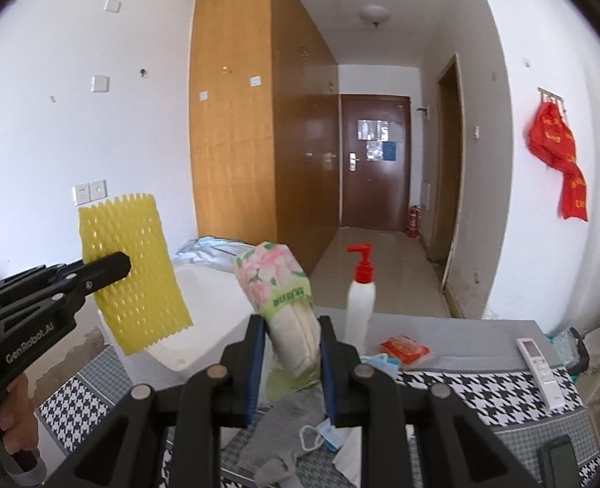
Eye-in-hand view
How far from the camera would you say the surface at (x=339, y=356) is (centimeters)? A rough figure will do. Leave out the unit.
9

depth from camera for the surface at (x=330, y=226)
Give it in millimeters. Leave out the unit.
3116

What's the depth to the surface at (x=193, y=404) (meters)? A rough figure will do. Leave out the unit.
0.06

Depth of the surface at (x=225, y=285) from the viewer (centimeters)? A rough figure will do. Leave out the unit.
34

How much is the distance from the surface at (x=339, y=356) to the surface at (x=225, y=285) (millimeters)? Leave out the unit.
279

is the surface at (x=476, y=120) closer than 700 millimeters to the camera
no

